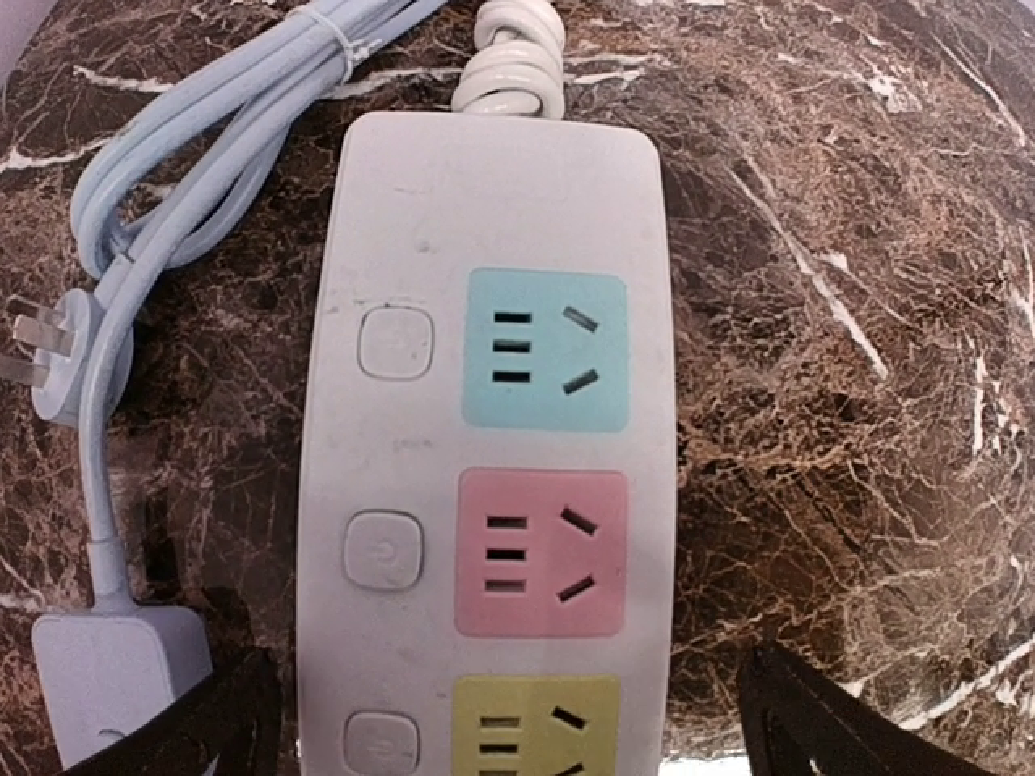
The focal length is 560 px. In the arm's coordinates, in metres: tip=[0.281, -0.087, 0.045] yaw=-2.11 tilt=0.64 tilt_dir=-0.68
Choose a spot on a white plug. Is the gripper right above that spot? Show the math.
White plug: at (62, 332)
Spot straight below the gripper: (512, 672)
Gap right in the image ≈ -0.114 m
Gap up in the image ≈ 0.073 m
Image right, in the arm's axes = (cos(yaw), sin(yaw)) = (cos(-2.11), sin(-2.11)) = (-0.513, -0.858)
Image up, in the arm's axes = (-sin(yaw), cos(yaw)) = (0.858, -0.513)
Move = gap right × image right + gap up × image up = -0.114 × (-0.513, -0.858) + 0.073 × (0.858, -0.513) = (0.121, 0.060) m
Target = tip + move = (0.281, -0.087) + (0.121, 0.060) = (0.402, -0.027) m
Length of the move = √(0.121² + 0.060²) = 0.135 m
Lined up (within 0.02 m)? 0.135 ≥ 0.02, so no
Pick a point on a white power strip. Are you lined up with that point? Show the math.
White power strip: at (487, 524)
Spot straight below the gripper: (512, 672)
Gap right in the image ≈ -0.004 m
Gap up in the image ≈ 0.030 m
Image right, in the arm's axes = (cos(yaw), sin(yaw)) = (cos(-2.11), sin(-2.11)) = (-0.513, -0.858)
Image up, in the arm's axes = (-sin(yaw), cos(yaw)) = (0.858, -0.513)
Move = gap right × image right + gap up × image up = -0.004 × (-0.513, -0.858) + 0.030 × (0.858, -0.513) = (0.028, -0.012) m
Target = tip + move = (0.281, -0.087) + (0.028, -0.012) = (0.309, -0.099) m
Length of the move = √(0.028² + (-0.012)²) = 0.030 m
Lined up (within 0.02 m)? 0.030 ≥ 0.02, so no
